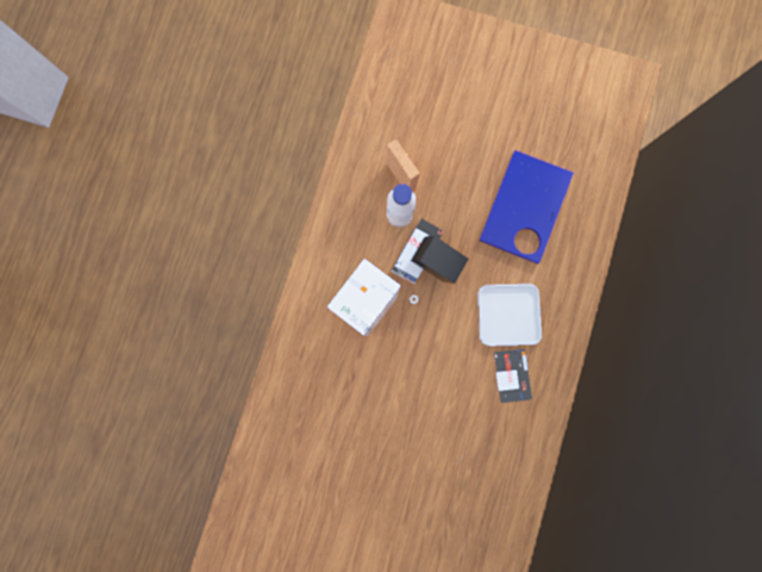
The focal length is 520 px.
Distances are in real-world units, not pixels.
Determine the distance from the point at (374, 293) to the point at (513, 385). ~33.4 centimeters
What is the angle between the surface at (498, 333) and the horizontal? ~0 degrees
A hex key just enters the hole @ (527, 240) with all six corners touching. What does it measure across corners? ~4.6 centimeters
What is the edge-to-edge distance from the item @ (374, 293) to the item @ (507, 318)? ~14.0 centimeters
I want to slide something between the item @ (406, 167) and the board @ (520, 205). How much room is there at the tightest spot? ~13.5 centimeters
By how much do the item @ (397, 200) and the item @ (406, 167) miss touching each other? ~1.5 centimeters
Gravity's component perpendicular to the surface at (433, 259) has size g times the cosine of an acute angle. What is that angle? ~20 degrees
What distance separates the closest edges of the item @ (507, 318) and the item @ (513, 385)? ~0.7 centimeters
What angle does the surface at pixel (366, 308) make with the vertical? ~90 degrees
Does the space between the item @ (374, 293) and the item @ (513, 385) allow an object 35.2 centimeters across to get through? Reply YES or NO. NO
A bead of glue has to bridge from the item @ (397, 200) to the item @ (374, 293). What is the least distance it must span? ~10.1 centimeters
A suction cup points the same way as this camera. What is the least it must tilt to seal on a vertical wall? ~84 degrees
